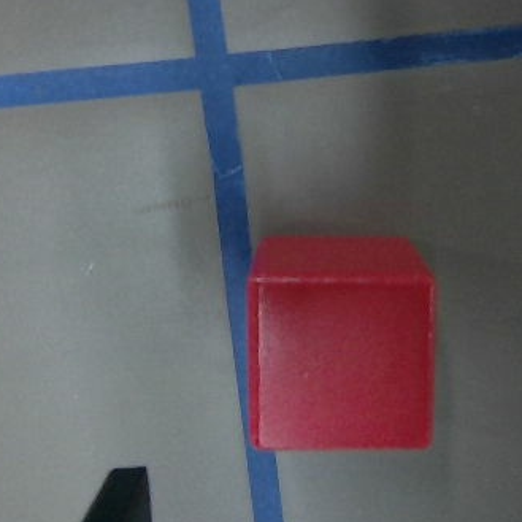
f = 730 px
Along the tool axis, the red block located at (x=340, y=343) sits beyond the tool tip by 0.02 m.
